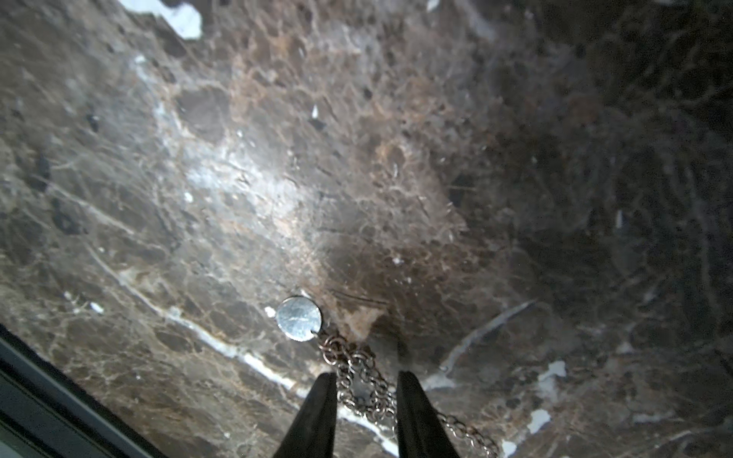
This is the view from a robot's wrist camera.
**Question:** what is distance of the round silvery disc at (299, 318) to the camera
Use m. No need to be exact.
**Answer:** Around 0.10 m

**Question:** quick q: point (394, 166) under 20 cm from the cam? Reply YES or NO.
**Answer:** YES

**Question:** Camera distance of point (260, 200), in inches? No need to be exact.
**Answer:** Around 3 in

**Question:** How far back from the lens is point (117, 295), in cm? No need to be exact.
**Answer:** Around 10 cm

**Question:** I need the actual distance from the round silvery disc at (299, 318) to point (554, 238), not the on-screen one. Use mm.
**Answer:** Around 94 mm

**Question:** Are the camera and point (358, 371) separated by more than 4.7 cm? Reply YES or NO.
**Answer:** YES

